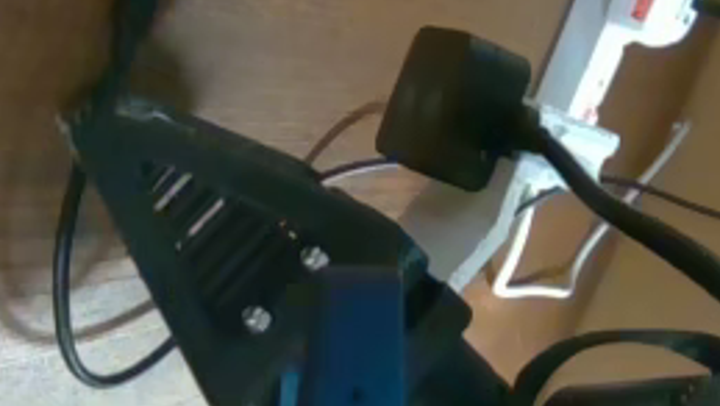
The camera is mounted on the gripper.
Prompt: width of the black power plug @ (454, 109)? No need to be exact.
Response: 4 centimeters.

